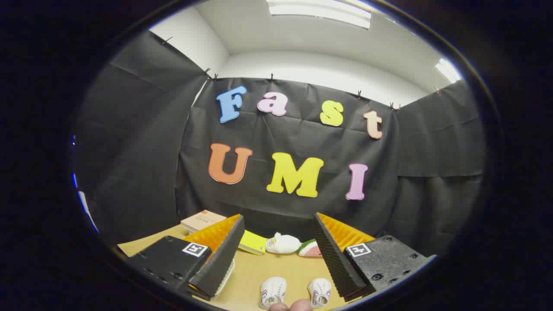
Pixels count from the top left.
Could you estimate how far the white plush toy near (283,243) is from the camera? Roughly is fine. 56 centimeters
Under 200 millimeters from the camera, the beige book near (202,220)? no
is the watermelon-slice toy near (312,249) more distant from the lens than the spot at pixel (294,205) no
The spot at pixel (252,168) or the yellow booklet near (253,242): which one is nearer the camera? the yellow booklet near (253,242)
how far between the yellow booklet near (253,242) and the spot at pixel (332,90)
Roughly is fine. 127 centimeters
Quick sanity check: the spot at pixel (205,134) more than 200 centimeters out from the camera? no
